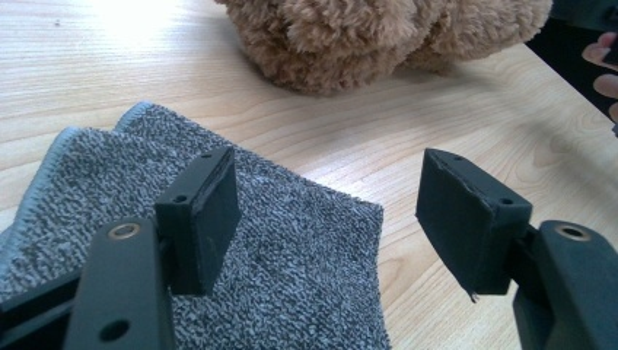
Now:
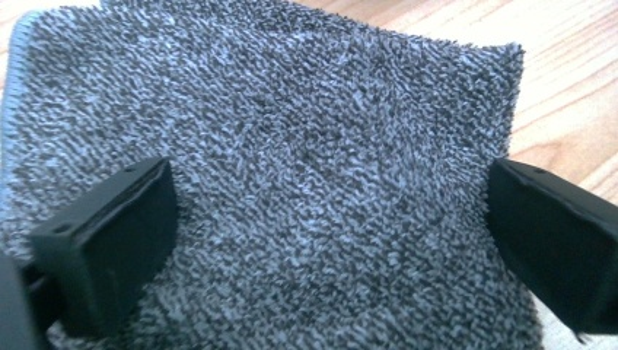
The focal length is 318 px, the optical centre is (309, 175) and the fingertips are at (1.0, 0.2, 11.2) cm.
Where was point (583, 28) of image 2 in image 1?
[402, 198]
